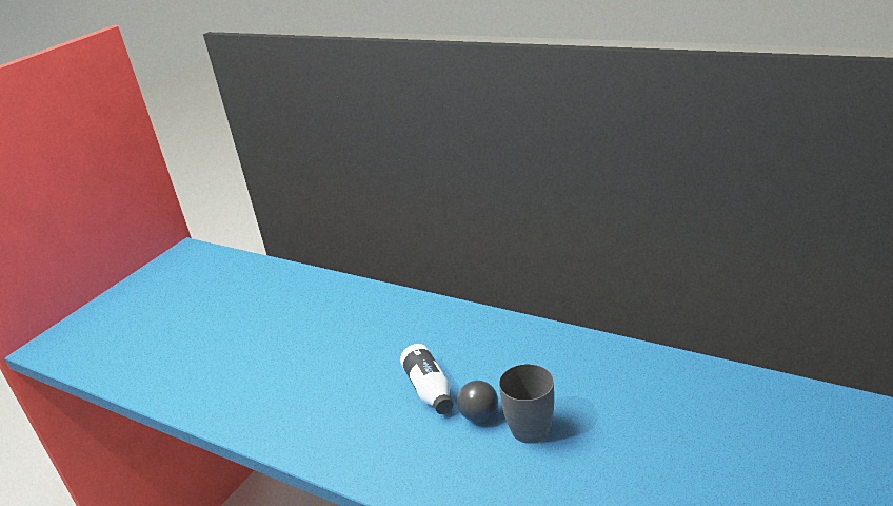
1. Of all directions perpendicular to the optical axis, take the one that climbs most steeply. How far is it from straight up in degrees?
About 31 deg
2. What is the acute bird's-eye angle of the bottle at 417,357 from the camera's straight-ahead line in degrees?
About 17 deg
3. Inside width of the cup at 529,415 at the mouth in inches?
About 3.1 inches
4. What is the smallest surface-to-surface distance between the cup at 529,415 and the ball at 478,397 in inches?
About 0.6 inches
